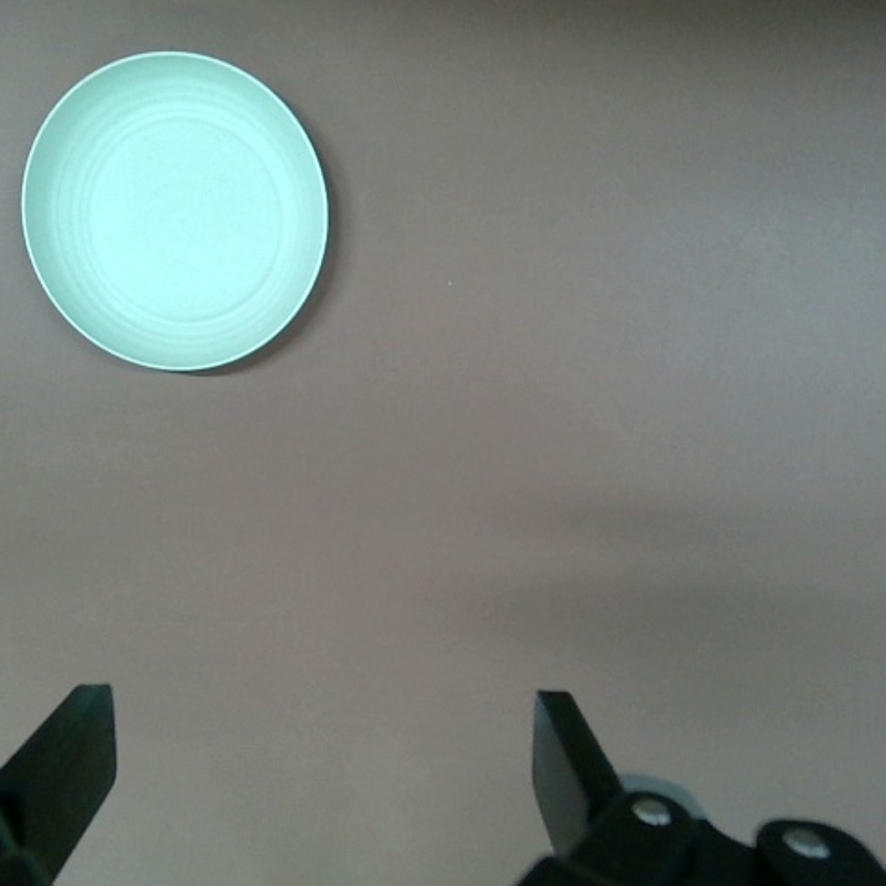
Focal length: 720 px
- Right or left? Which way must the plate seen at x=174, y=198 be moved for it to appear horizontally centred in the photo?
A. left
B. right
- B
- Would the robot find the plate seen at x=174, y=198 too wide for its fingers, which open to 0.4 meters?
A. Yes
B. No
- B
